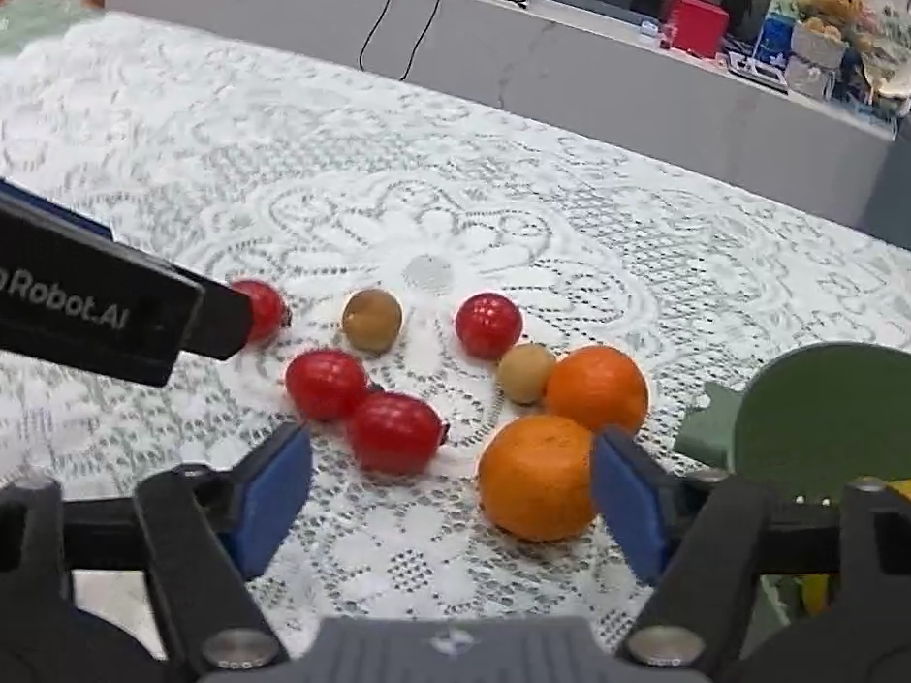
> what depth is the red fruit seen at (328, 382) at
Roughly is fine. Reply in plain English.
From where the picture was taken, the red fruit seen at (328, 382) is about 27 centimetres away.
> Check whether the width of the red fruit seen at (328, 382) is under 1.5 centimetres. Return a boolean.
false
